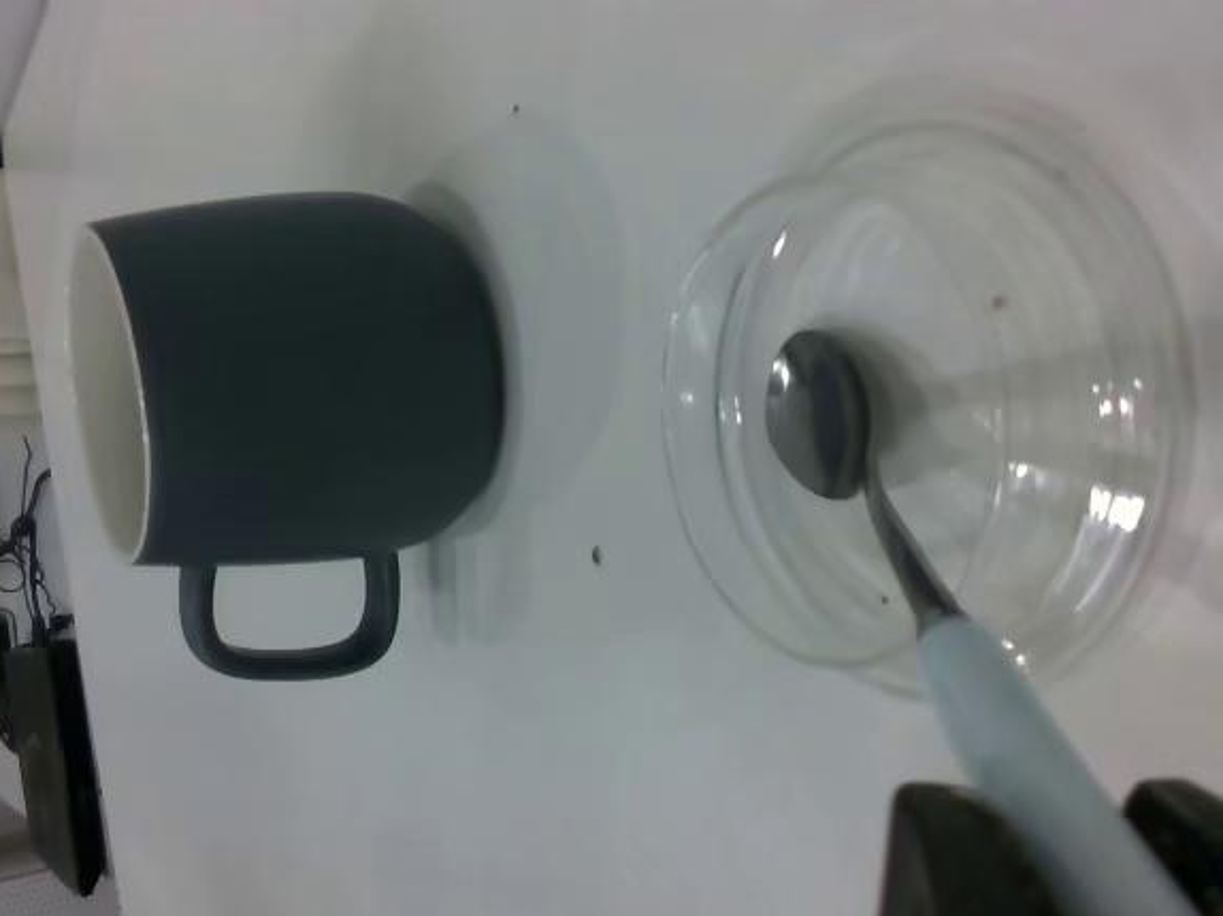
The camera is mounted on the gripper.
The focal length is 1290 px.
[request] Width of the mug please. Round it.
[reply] 4in
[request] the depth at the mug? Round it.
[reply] 11in
